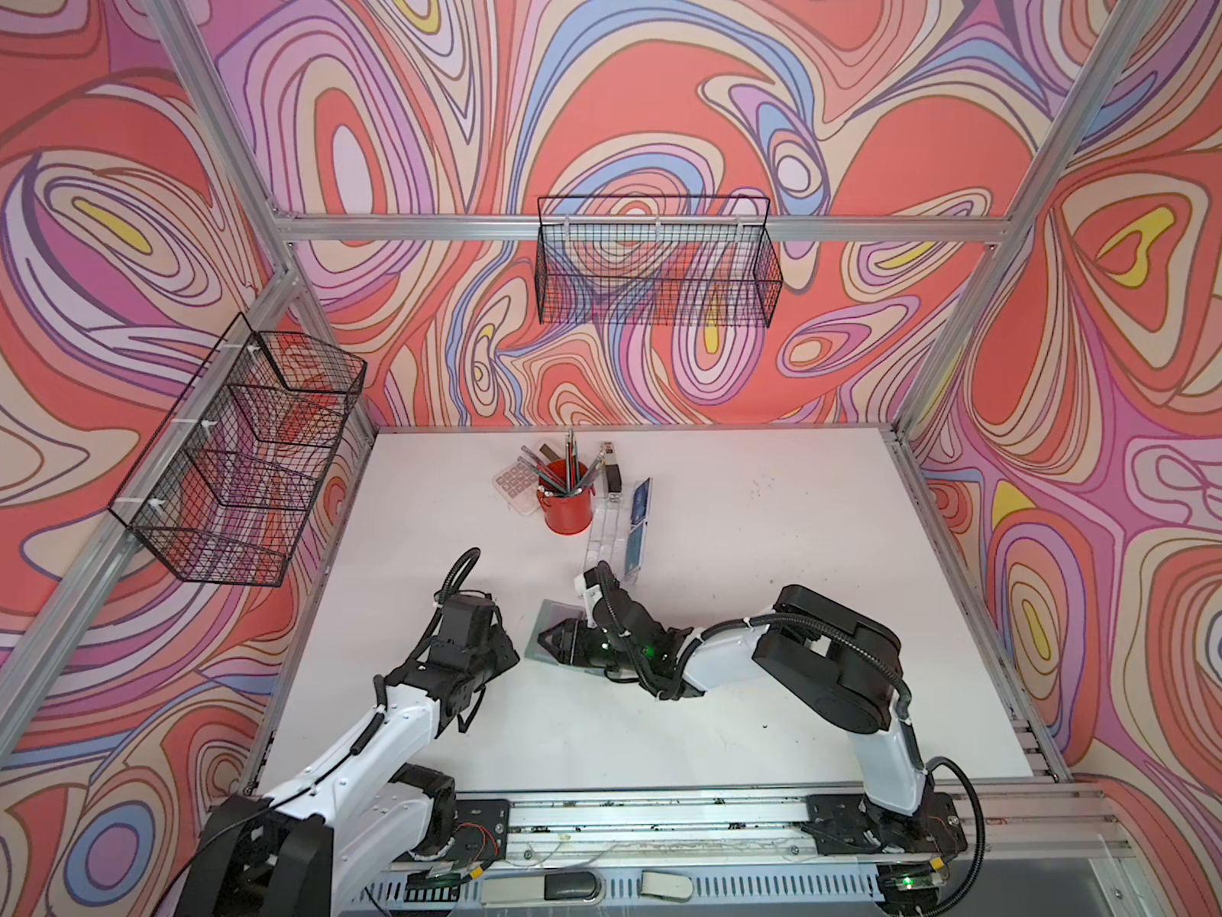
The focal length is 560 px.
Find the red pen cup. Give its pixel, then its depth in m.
(565, 497), 1.006 m
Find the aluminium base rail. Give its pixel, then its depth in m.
(790, 852), 0.735 m
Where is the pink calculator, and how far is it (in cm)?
(518, 482), 112.2 cm
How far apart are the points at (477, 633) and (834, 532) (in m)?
0.70
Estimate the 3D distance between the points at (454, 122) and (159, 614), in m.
0.78
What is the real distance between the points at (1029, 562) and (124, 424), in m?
1.28
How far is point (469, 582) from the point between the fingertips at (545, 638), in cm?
18.3
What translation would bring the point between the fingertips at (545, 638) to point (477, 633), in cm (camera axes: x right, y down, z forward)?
-6.0, -6.0, -19.5
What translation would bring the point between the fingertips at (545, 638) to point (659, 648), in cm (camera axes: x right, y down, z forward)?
17.1, -2.5, -13.9
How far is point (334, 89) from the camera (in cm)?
79.4
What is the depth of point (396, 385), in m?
1.19
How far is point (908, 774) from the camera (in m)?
0.60
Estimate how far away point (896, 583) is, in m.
1.00
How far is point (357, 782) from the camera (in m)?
0.48
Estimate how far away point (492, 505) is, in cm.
111.4
